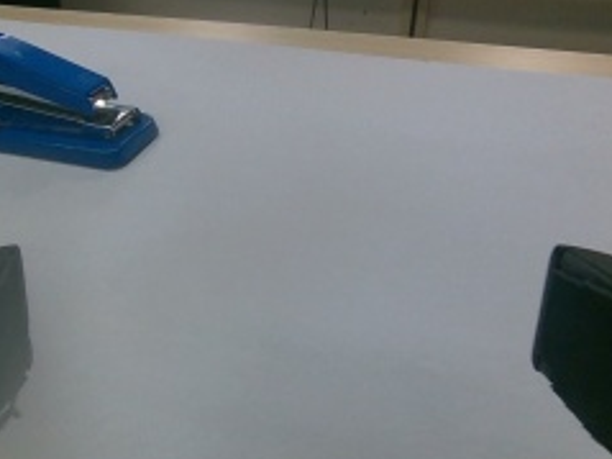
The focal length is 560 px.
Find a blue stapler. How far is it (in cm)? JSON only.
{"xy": [39, 108], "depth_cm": 31.5}
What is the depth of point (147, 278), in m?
0.23
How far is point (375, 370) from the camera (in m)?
0.19
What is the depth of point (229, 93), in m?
0.37
